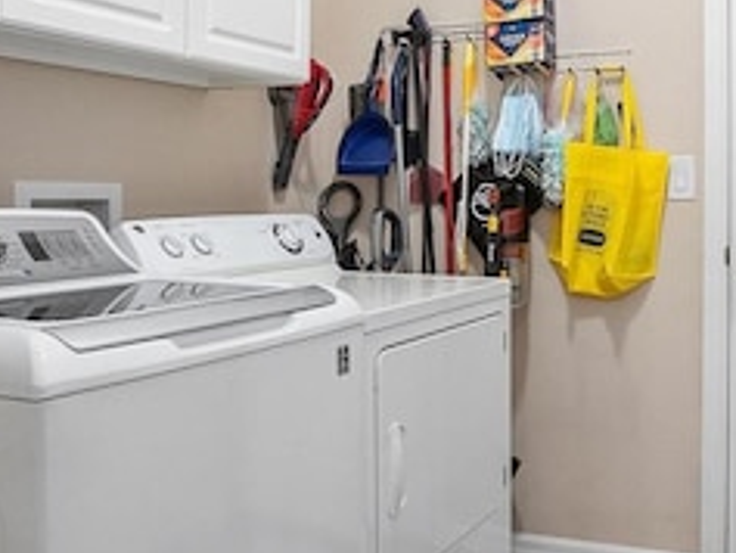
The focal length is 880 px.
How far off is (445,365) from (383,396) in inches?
10.4

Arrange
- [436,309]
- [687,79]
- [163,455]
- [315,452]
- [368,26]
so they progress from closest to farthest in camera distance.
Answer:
[163,455] → [315,452] → [436,309] → [687,79] → [368,26]

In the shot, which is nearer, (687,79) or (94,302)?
(94,302)

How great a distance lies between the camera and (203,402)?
1.35 meters

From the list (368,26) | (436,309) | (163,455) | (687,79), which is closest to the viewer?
(163,455)

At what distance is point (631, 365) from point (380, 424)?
3.50 feet

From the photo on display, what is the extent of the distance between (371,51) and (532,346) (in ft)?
3.61

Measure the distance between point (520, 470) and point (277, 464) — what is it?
144cm

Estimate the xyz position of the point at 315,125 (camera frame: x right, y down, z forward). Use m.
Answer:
(-0.16, -0.51, 2.97)

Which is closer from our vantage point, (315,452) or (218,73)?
(315,452)

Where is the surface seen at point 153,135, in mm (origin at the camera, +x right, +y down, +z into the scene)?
(-535, -378, 2411)

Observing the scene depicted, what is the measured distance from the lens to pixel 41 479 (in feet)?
3.77

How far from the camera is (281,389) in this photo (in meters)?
1.49

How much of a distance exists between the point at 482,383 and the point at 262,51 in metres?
0.97

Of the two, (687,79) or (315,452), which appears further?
(687,79)

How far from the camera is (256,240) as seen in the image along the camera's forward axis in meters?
2.32

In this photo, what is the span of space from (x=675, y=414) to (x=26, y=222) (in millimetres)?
1759

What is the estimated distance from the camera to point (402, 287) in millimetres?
2218

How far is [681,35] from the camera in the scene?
2379 millimetres

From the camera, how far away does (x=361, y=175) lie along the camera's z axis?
287 centimetres

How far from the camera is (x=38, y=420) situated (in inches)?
45.2

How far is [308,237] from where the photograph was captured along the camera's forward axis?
251 cm

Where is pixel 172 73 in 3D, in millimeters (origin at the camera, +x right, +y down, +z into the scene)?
(-469, -517, 2290)
